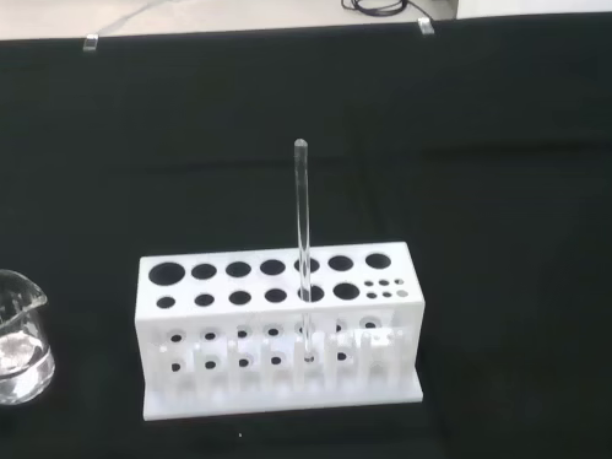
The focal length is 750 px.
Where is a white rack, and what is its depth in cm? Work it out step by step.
Pixel: (217, 318)
Edge pixels: (139, 339), (421, 319)
Apparent span = sqrt((421 - 139)^2 + (339 - 319)^2) = 283 px
True span ≈ 22.6 cm
Distance = focal length * true span / apparent span = 750 * 22.6 / 283 = 59.9 cm
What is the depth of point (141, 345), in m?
0.596
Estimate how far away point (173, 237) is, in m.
0.778
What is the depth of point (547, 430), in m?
0.600
